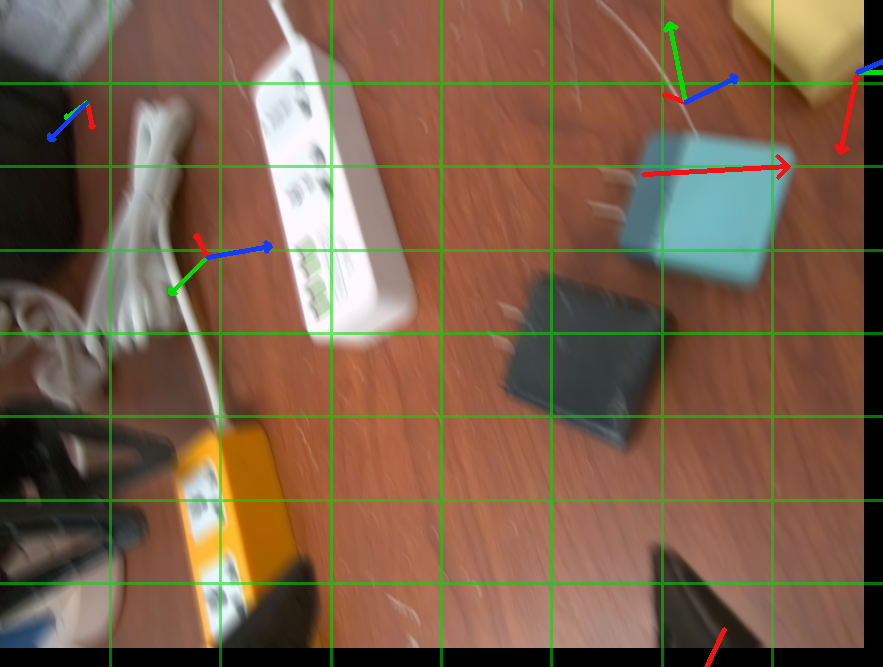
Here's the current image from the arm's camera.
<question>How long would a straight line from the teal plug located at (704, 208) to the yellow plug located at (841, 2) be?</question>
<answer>64mm.</answer>
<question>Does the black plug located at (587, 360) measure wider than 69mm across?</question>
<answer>No.</answer>
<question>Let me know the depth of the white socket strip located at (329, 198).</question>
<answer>223mm.</answer>
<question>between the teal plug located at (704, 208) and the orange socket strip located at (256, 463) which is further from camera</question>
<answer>The orange socket strip.</answer>
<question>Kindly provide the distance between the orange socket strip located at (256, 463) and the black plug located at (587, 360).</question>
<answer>213mm.</answer>
